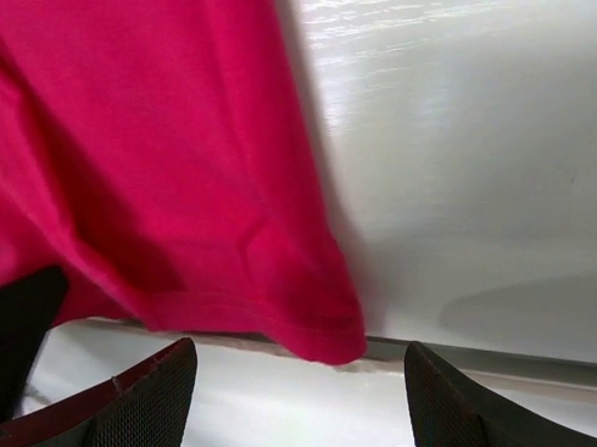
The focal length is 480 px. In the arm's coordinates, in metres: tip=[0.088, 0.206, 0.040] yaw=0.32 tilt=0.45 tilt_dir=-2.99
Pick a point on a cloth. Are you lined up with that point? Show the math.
Cloth: pixel (116, 140)
Spot straight below the gripper: (329, 302)
Gap right in the image ≈ -0.083 m
Gap up in the image ≈ 0.039 m
Image right, in the arm's axes = (cos(yaw), sin(yaw)) = (cos(0.32), sin(0.32)) = (0.949, 0.315)
Image up, in the arm's axes = (-sin(yaw), cos(yaw)) = (-0.315, 0.949)
Move = gap right * image right + gap up * image up = -0.083 * (0.949, 0.315) + 0.039 * (-0.315, 0.949) = (-0.091, 0.011) m
Goal = tip + move = (0.088, 0.206) + (-0.091, 0.011) = (-0.003, 0.217) m
Distance to move = sqrt((-0.091)^2 + 0.011^2) = 0.092 m
Lined up (within 0.02 m)? 0.092 >= 0.02, so no
